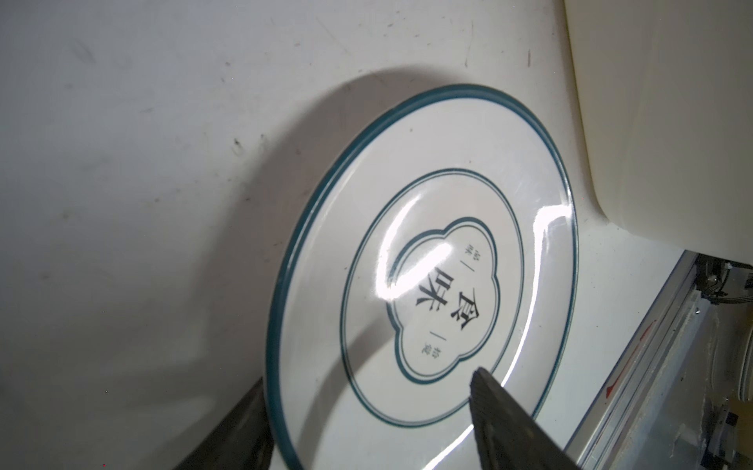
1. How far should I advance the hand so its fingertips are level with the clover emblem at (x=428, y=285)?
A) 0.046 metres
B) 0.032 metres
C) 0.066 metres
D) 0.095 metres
B
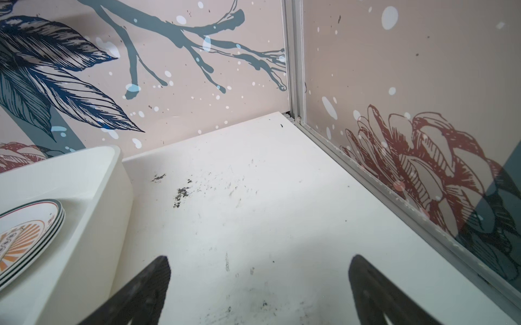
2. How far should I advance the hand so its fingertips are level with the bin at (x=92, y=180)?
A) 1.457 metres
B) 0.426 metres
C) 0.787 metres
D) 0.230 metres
D
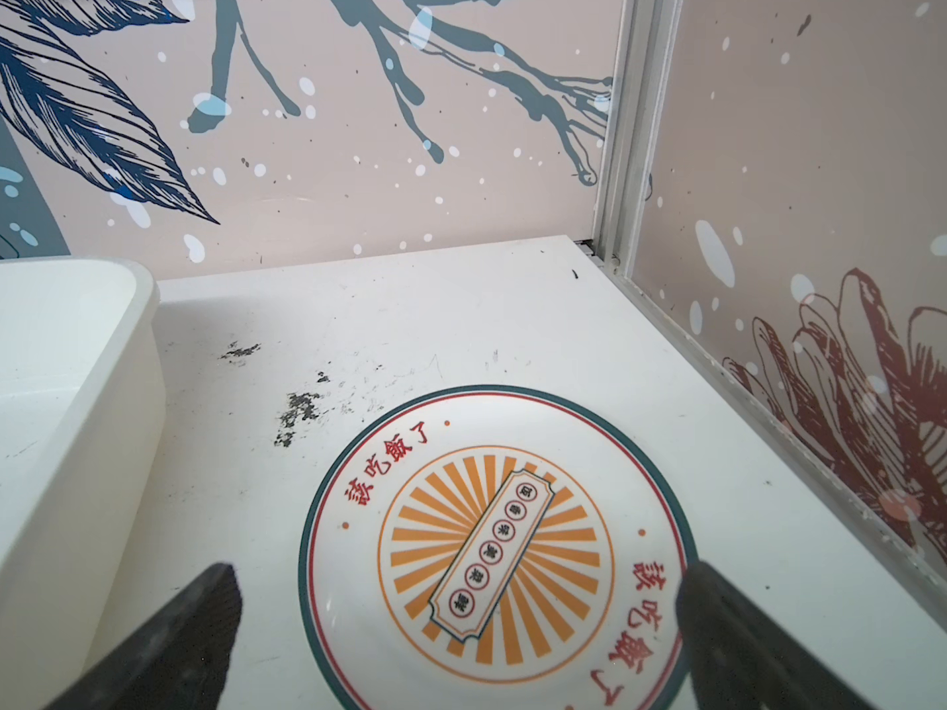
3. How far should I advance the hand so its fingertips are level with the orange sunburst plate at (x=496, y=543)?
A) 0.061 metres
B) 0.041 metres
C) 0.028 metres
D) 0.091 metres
D
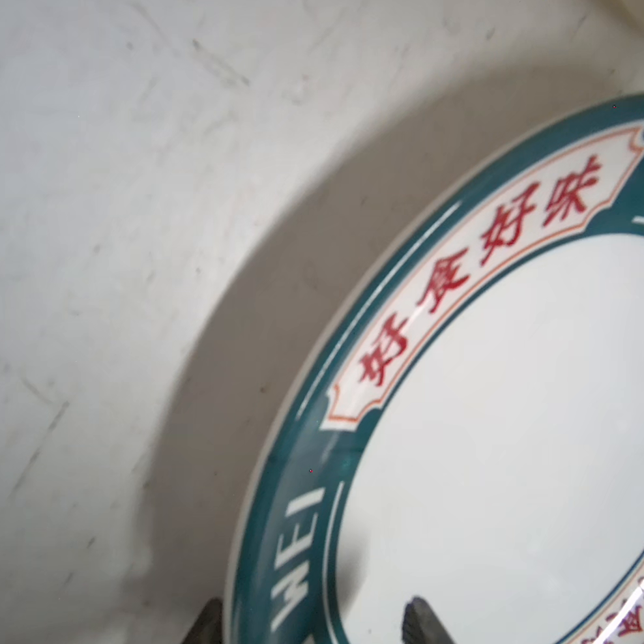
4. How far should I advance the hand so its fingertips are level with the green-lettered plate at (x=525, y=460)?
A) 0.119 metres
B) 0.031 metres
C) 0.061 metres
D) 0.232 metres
B
